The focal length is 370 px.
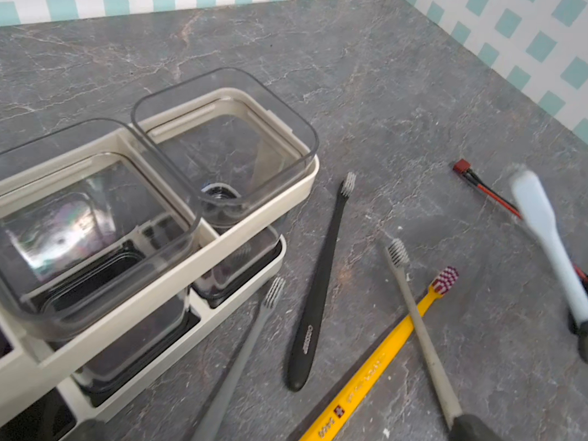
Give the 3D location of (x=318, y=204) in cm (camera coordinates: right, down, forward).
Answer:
(2.1, -1.3, 32.5)

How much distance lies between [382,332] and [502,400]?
0.299 feet

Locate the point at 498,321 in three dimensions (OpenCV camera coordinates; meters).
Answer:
(0.161, 0.075, 0.300)

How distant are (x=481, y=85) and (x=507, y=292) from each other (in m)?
0.326

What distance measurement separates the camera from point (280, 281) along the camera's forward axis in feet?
0.831

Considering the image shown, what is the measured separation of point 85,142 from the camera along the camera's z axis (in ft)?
0.562

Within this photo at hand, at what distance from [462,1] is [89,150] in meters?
0.659

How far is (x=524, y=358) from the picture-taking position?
285 mm

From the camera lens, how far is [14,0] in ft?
1.261

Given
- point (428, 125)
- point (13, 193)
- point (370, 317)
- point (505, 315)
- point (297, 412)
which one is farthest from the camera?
point (428, 125)

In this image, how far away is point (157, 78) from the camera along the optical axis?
1.222ft

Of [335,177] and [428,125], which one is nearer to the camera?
[335,177]

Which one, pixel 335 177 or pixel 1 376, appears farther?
pixel 335 177

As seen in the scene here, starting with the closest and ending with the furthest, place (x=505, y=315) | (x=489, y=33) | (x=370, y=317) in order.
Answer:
(x=370, y=317) < (x=505, y=315) < (x=489, y=33)

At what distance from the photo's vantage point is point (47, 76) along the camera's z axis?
0.334 m

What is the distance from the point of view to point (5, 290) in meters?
0.116

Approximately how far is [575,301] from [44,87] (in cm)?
40.4

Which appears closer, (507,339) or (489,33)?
(507,339)

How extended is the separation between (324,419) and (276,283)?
84mm

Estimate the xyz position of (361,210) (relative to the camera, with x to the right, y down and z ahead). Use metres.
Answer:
(0.060, -0.008, 0.335)

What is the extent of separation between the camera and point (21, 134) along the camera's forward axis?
289 mm

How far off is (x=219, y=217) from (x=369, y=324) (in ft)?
0.503

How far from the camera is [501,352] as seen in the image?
28.4 centimetres
